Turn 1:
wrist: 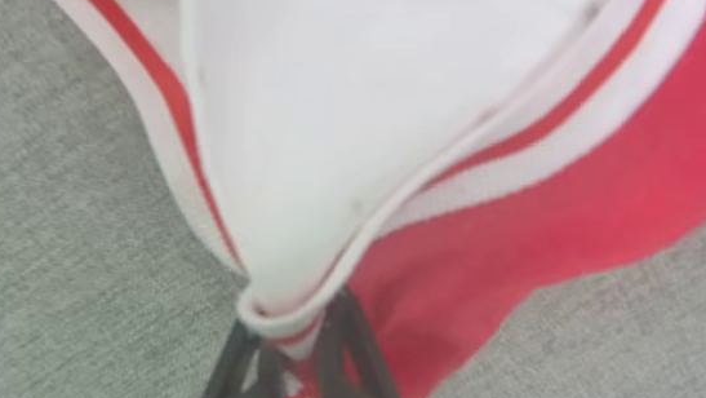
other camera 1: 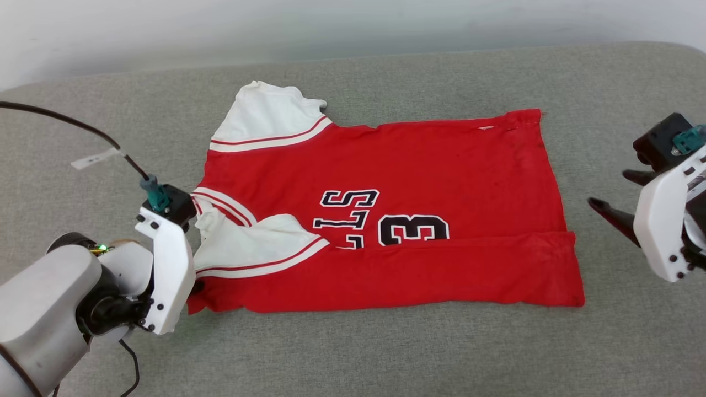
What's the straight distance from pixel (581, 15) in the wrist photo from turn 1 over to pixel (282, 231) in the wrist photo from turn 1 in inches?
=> 2.7 inches
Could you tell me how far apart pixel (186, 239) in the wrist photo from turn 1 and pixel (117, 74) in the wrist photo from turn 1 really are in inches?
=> 1.4 inches
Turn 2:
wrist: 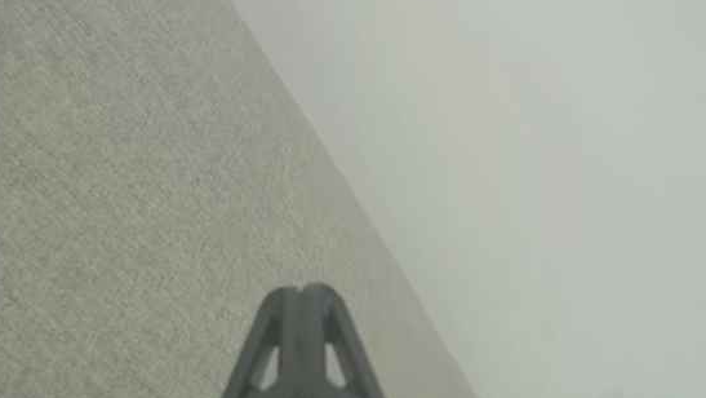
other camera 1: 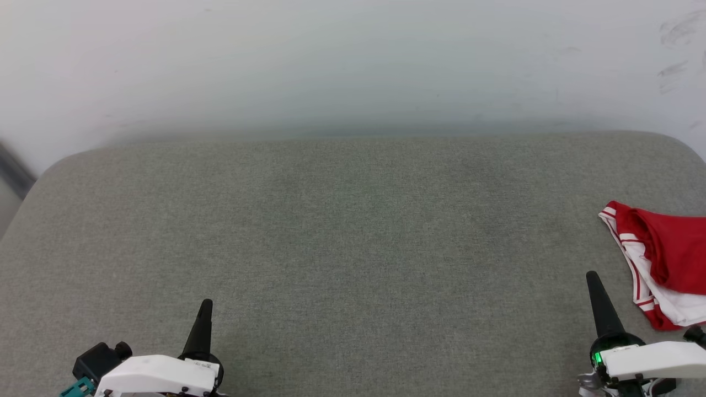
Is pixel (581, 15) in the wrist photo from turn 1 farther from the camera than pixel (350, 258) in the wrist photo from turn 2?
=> no
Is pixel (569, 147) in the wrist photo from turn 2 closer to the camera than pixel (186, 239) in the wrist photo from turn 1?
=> no
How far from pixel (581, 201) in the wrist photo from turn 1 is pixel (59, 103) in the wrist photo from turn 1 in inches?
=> 4.3 inches
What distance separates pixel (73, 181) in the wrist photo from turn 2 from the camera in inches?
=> 8.2 inches
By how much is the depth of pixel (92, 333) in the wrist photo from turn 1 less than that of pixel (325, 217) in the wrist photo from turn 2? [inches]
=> 9.5 inches
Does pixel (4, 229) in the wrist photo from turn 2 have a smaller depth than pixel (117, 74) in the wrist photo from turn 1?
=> no
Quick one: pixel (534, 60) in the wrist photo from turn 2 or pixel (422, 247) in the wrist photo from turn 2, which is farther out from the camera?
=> pixel (422, 247) in the wrist photo from turn 2
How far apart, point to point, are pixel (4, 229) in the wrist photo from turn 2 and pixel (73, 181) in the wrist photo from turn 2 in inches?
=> 1.3 inches
